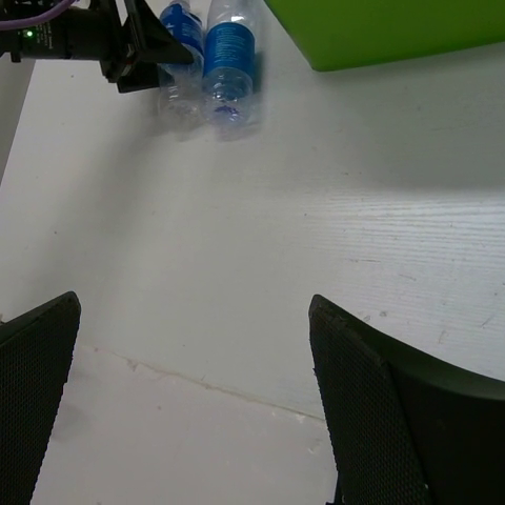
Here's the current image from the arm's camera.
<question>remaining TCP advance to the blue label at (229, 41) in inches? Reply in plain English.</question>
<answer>16.9 inches more.</answer>
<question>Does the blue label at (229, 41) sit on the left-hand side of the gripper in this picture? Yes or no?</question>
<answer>No.</answer>
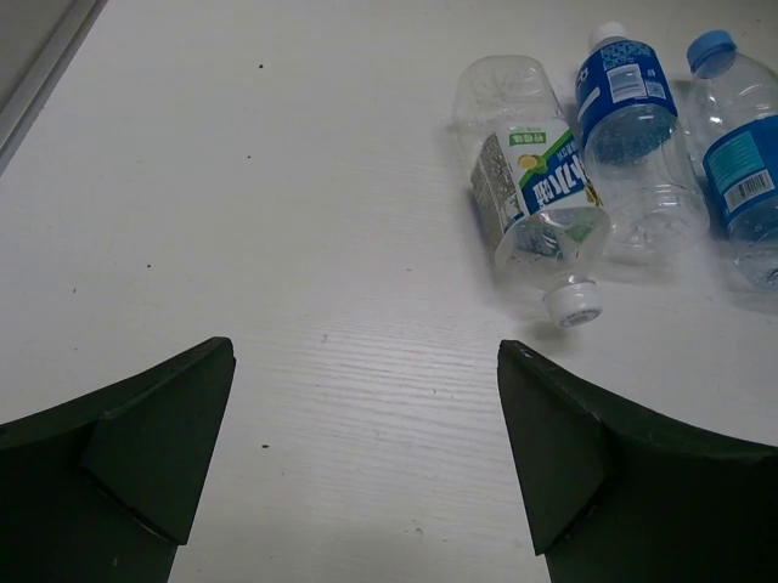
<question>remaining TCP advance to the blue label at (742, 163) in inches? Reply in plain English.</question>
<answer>7.8 inches more.</answer>
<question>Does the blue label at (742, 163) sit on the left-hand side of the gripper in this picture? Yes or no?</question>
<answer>No.</answer>
